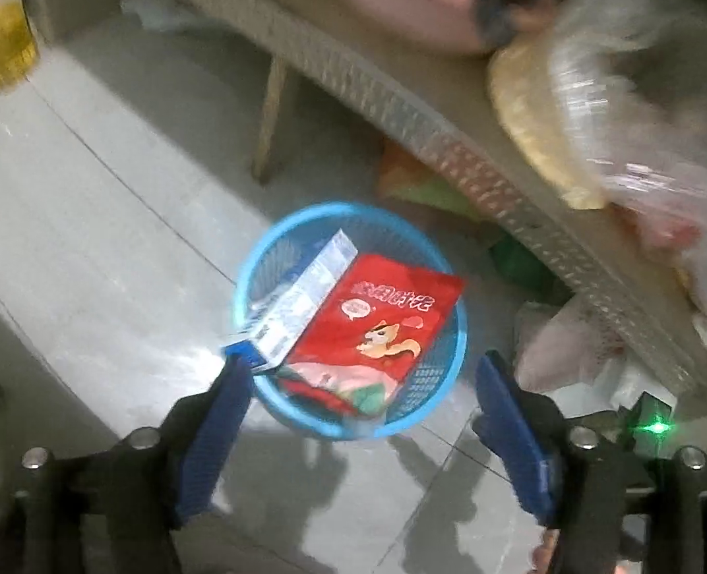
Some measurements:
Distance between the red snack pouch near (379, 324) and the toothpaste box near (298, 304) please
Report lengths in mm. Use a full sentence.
The Euclidean distance from the red snack pouch near (379, 324) to the toothpaste box near (298, 304) measures 88 mm.
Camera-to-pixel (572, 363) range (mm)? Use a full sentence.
Pixel (572, 363) lies at roughly 576 mm from the camera.
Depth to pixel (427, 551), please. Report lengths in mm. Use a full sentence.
The camera is separated from pixel (427, 551) by 547 mm.
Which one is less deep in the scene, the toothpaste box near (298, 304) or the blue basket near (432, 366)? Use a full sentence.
In this photo, of the toothpaste box near (298, 304) and the blue basket near (432, 366), the one closer to the camera is the toothpaste box.
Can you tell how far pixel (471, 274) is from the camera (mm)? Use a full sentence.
The distance from the camera to pixel (471, 274) is 729 mm.
